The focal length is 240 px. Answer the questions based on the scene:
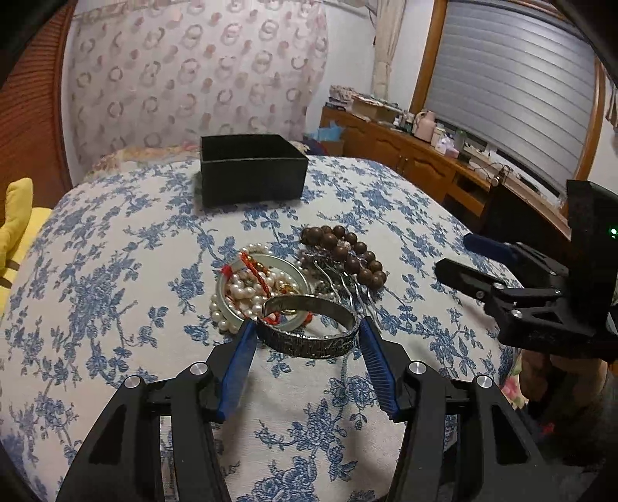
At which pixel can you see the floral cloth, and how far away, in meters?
(116, 270), 0.164 meters

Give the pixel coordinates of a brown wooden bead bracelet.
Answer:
(348,251)

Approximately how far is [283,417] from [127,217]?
26.9 cm

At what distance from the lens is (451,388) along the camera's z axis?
0.064 m

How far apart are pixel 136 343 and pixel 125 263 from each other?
8.9 centimetres

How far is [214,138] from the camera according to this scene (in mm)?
303

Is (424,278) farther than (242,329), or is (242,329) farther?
(424,278)

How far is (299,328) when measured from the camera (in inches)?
6.56

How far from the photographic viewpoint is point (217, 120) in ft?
5.512

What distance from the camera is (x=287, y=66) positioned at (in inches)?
61.26

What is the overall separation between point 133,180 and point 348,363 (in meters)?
0.390

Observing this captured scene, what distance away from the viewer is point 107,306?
138 mm

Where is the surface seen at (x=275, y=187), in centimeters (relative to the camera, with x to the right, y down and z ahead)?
(-4.1, -9.2, 27.7)

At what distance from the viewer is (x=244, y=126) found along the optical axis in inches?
72.11

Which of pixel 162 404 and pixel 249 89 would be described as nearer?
pixel 162 404

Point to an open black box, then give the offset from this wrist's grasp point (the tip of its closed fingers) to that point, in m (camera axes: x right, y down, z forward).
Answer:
(251,174), offset (-0.065, -0.135, 0.121)

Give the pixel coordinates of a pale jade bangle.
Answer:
[299, 272]

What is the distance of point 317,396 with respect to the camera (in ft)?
0.430

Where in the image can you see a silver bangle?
[309,344]

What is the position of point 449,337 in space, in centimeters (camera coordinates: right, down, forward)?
(12.6, 6.7, 18.0)

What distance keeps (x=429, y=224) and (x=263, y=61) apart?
81.72 inches

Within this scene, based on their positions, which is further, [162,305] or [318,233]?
[318,233]
